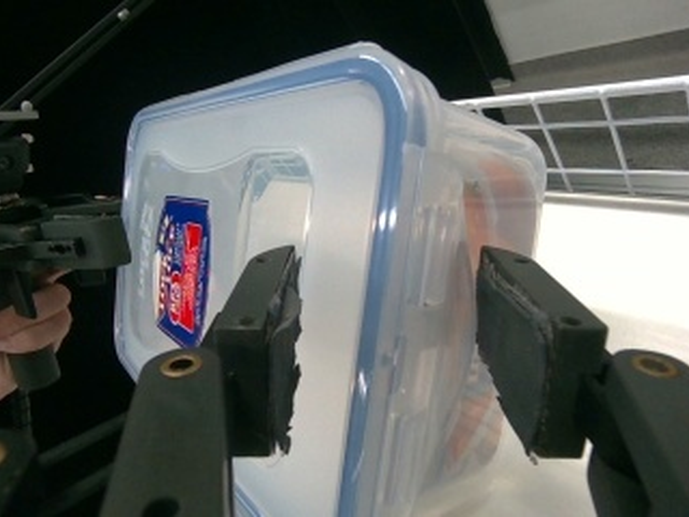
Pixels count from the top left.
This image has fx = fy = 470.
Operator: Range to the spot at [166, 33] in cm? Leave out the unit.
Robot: 105.3
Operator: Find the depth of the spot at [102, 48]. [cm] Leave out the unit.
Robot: 97.8
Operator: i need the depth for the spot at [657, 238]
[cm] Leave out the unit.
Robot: 16.7
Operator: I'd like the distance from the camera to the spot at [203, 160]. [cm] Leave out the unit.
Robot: 19.9
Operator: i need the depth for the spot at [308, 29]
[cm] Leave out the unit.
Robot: 127.3
